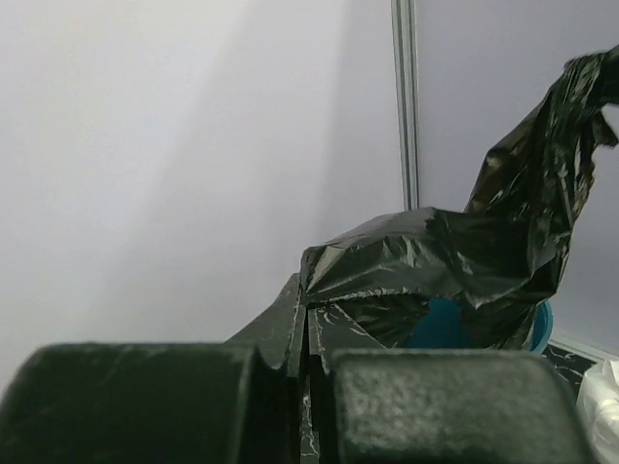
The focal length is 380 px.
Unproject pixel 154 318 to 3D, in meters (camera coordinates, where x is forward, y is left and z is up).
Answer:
(0.498, 0.204, -0.113)

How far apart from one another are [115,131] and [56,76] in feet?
0.235

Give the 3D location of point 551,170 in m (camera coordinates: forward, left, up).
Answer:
(0.283, -0.182, 0.047)

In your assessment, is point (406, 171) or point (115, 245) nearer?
point (115, 245)

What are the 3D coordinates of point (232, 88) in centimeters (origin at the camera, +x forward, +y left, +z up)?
(51.0, 10.3, 19.3)

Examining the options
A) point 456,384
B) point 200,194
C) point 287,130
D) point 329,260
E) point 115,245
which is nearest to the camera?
point 456,384

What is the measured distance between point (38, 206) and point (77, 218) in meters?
0.038

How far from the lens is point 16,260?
37.6 cm

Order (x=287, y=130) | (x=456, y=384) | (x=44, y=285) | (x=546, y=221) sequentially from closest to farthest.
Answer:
(x=456, y=384), (x=546, y=221), (x=44, y=285), (x=287, y=130)

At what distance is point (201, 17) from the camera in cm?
45.9

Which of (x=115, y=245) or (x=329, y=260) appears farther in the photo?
(x=115, y=245)

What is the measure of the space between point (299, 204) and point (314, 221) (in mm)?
54

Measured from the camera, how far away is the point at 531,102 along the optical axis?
650mm

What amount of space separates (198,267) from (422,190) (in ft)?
1.864

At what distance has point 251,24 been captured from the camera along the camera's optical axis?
1.671ft

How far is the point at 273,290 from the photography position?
25.66 inches

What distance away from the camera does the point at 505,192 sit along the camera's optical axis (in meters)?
0.316

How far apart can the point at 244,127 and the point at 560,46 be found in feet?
1.666

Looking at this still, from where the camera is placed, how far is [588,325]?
767 millimetres

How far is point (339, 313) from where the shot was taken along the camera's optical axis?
10.2 centimetres

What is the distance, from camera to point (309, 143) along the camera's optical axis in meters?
0.634

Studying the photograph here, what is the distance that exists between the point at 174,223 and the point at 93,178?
0.111m
